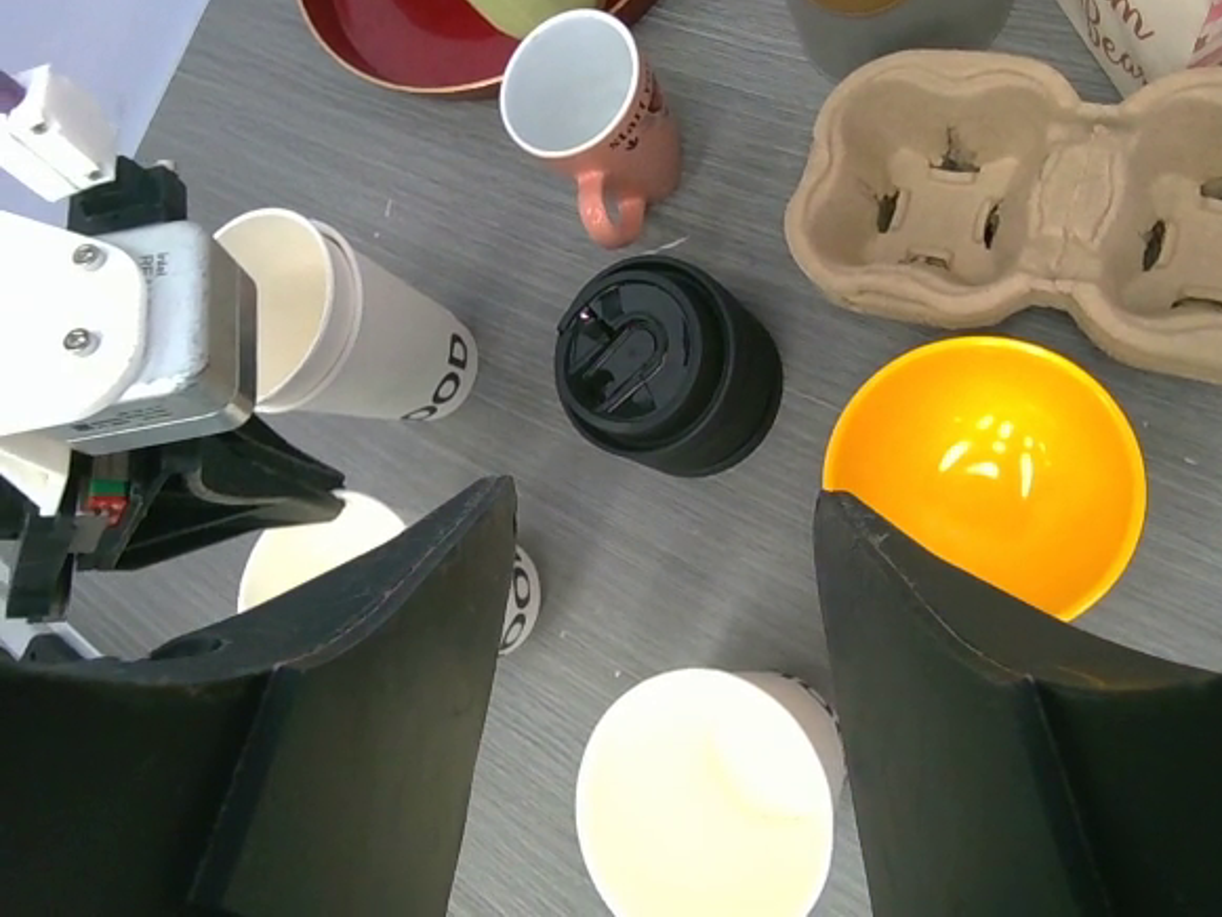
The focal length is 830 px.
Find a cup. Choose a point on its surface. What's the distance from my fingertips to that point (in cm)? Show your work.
Where the fingertips would meet: at (660, 511), depth ≈ 14.9 cm
Cup: at (581, 97), depth ≈ 40.7 cm
Ahead = object depth - fingertip depth = 40.7 - 14.9 = 25.8 cm
Right of the fingertips ≈ -4.4 cm
Down from the fingertips ≈ -17.3 cm
Straight-line distance = √(ahead² + right² + down²) = √(25.8² + (-4.4)² + (-17.3)²) = 31.4 cm
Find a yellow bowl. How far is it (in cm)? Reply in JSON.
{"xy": [979, 442], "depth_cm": 33.2}
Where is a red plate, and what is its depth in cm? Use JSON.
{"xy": [394, 24], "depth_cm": 51.6}
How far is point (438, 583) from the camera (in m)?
0.10
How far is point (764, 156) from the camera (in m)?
0.42
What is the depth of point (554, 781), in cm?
39.9
